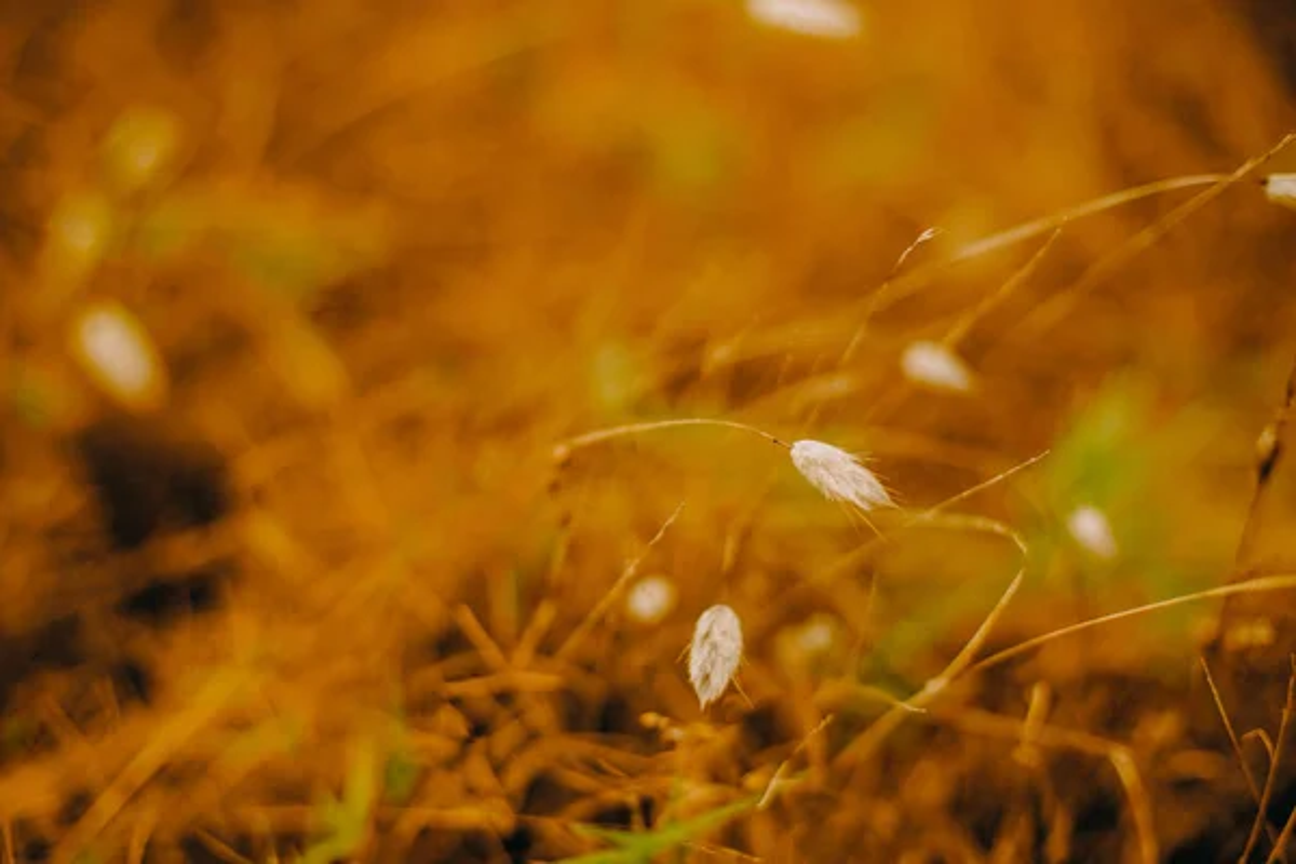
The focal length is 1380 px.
Tell which is farther away: the out-of-focus white flower near (119, 355) or point (426, 143). -> Between the out-of-focus white flower near (119, 355) and point (426, 143), the object deeper in the scene is point (426, 143).
Looking at this photo, what's the depth of point (245, 119)? -> The estimated depth of point (245, 119) from the camera is 370 mm.
Judging from the image, how far is point (517, 597) from the out-of-focus white flower near (119, 355)? -> The out-of-focus white flower near (119, 355) lies at a distance from point (517, 597) of about 105 mm.
How far apart are point (195, 513) and point (426, 143) in real space, point to point? -> In the real scene, point (195, 513) and point (426, 143) are separated by 139 mm, point to point.
